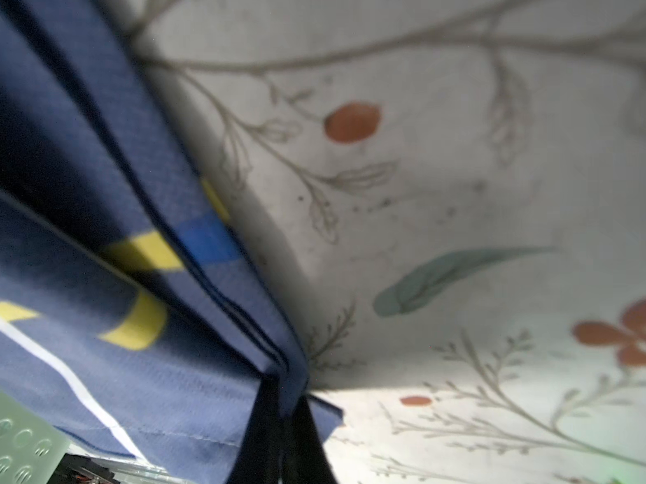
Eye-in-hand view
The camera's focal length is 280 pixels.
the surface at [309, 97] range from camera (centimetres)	4
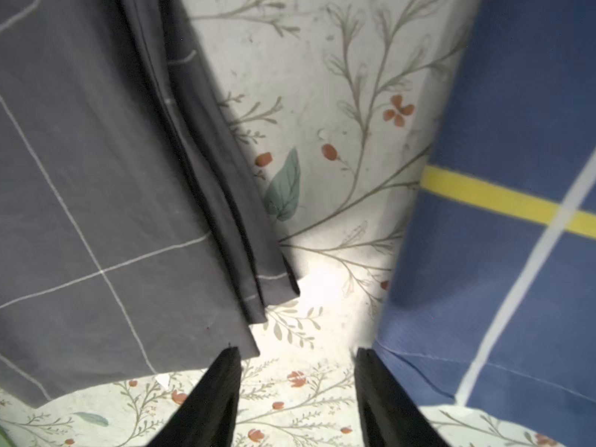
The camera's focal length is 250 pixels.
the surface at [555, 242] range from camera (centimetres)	10
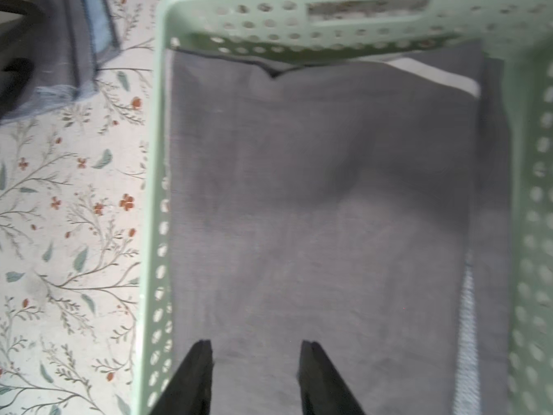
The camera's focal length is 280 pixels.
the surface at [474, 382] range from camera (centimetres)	18
